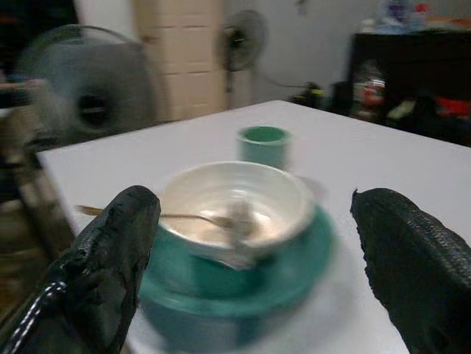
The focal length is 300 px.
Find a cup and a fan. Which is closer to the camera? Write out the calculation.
Cup: at (263, 144), depth ≈ 41.0 cm
Fan: at (85, 77), depth ≈ 88.4 cm
Compare the depths: 41.0 < 88.4
Closer to the camera: cup
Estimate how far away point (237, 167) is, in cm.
37.0
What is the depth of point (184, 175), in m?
0.349
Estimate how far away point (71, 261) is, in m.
0.061
